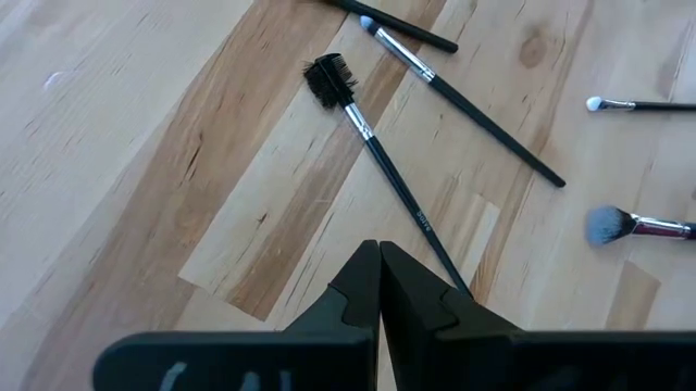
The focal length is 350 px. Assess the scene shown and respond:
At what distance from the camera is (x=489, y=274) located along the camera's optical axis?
19.4 centimetres

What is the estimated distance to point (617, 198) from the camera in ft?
0.74

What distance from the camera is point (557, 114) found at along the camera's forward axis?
8.80 inches

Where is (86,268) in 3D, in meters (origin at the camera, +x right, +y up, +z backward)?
(-0.109, -0.029, -0.144)

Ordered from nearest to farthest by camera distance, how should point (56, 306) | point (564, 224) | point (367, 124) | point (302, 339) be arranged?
1. point (302, 339)
2. point (56, 306)
3. point (367, 124)
4. point (564, 224)

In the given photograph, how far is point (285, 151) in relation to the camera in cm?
17.3

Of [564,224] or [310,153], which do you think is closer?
[310,153]

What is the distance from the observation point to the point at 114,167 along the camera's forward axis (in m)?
0.15

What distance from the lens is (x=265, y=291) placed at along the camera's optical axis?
0.16 m

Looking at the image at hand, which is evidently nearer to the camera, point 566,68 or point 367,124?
point 367,124

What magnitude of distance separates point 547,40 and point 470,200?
127mm

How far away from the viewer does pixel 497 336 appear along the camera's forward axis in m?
0.04

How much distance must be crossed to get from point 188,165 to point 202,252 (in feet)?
0.13

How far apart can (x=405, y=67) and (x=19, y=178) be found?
0.615 ft

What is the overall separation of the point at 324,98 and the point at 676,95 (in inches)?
10.46

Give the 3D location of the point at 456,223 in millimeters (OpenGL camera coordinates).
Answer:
(58, -13, -193)

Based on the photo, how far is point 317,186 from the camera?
17.5 cm

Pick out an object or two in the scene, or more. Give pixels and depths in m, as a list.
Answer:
- tabletop [132, 163]: 0.154 m
